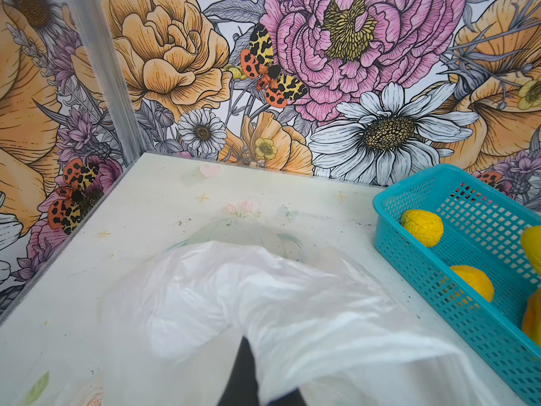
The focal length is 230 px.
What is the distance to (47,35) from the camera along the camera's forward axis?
1.172 ft

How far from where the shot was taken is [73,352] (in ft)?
1.007

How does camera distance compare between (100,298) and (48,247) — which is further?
(48,247)

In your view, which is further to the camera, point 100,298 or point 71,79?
point 71,79

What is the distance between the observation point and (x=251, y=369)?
0.213 feet

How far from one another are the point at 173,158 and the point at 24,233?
1.039ft

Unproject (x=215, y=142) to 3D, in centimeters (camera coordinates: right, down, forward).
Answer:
(-14.6, -15.0, 59.8)

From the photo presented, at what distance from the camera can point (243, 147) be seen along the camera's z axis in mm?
599

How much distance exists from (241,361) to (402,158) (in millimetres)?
618

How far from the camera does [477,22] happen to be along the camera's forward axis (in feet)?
1.269

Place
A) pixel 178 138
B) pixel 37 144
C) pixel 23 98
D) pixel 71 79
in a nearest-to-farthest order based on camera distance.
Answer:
pixel 23 98, pixel 37 144, pixel 71 79, pixel 178 138

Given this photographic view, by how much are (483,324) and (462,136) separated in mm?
374

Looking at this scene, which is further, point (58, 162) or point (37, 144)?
point (58, 162)

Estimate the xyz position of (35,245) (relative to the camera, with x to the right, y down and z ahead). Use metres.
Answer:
(-0.425, 0.072, 0.399)

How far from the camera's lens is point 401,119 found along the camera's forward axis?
50.5cm

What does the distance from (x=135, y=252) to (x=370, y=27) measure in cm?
56.9

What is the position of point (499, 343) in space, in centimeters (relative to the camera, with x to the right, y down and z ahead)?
(30.3, 17.3, 32.0)

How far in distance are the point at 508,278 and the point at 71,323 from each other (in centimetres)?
75.3

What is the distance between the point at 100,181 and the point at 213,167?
26.5 centimetres

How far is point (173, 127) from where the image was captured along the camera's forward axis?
1.900 ft

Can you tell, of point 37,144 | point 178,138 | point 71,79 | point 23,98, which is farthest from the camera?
point 178,138

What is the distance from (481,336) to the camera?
339 millimetres

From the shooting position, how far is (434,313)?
0.401m
